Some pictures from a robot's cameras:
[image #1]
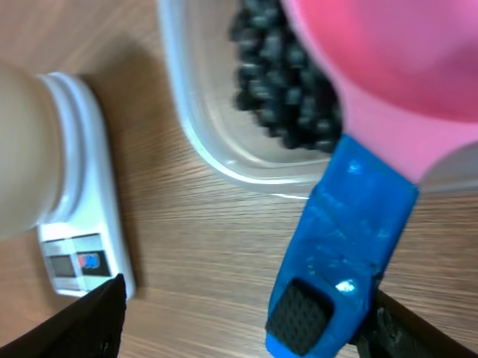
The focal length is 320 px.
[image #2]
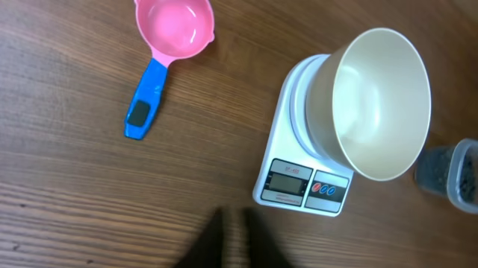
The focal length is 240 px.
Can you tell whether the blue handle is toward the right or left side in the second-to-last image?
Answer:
Right
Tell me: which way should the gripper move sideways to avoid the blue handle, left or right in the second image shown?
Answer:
Right
